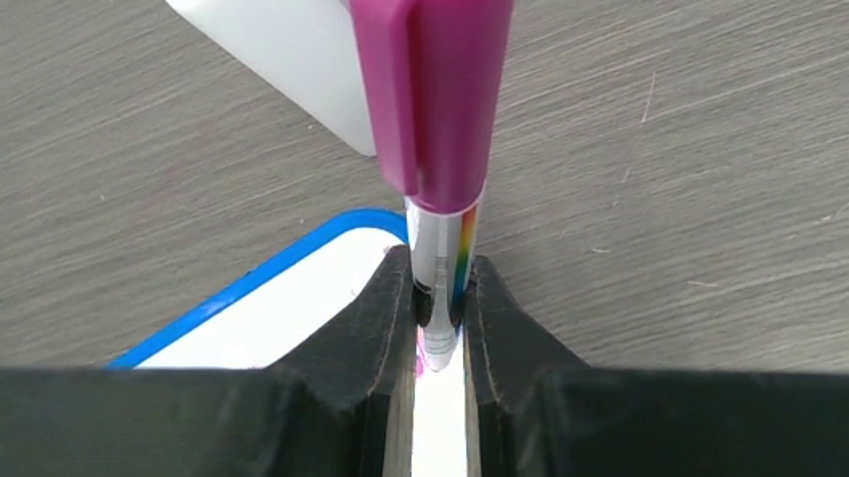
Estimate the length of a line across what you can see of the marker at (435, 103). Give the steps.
True size: about 1.4 cm
Endpoints: (365, 92), (495, 113)
Size in pixels = sqrt((495 - 365)^2 + (113 - 92)^2) = 132 px
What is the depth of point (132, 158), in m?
0.409
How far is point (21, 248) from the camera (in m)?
0.416
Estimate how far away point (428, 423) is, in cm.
20.0
